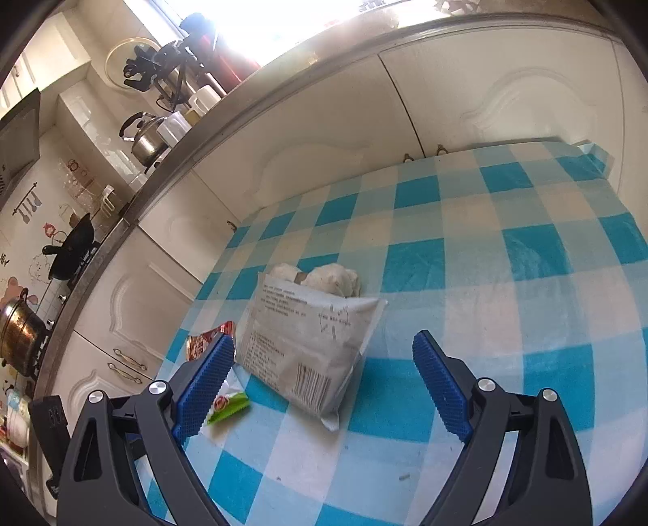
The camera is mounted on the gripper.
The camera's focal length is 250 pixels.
Which is closer to the camera if you compare the spot at (201, 185) and the spot at (193, 450)? Answer in a sentence. -> Between the spot at (201, 185) and the spot at (193, 450), the one more in the foreground is the spot at (193, 450).
Compute the depth of the spot at (419, 396) in camera coordinates. Answer in a sentence. -> Looking through the camera, the spot at (419, 396) is about 135 millimeters away.
What's the spatial distance between the spot at (371, 218) and the spot at (290, 343)? Answer in a sentence. -> The real-world distance between the spot at (371, 218) and the spot at (290, 343) is approximately 172 millimeters.
